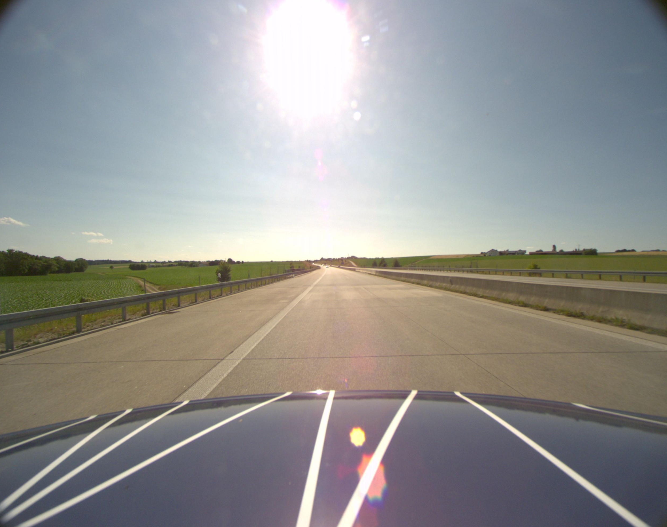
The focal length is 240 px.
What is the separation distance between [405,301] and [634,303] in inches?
251

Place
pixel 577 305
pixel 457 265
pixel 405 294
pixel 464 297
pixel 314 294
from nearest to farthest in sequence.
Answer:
pixel 577 305 → pixel 464 297 → pixel 405 294 → pixel 314 294 → pixel 457 265

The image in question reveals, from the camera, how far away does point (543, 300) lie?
7.77 meters

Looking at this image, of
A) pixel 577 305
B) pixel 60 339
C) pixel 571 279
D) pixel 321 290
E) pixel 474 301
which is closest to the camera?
pixel 60 339

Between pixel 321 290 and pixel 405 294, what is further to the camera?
pixel 321 290

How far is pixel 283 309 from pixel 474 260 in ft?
128

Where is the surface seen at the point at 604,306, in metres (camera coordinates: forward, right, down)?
(6.07, 6.75, 1.07)

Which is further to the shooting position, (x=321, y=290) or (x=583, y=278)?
(x=583, y=278)

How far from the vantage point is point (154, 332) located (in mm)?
6667

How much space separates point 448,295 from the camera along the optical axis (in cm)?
1208

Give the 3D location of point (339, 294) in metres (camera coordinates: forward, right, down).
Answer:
(14.42, 0.35, 1.83)

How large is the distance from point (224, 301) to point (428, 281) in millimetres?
13172

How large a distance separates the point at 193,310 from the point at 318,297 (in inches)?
234

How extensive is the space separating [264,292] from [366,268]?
117 ft

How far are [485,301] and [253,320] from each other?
30.0ft

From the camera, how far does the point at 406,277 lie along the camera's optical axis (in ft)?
73.8

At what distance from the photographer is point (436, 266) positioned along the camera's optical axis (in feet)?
160

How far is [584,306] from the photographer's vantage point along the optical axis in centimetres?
653

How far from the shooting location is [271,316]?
838 centimetres

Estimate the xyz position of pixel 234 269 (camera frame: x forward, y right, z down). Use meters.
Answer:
(28.45, -11.65, 0.67)

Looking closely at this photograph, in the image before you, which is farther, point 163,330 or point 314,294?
point 314,294

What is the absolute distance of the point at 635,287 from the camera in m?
13.7

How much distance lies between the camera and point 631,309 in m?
5.50
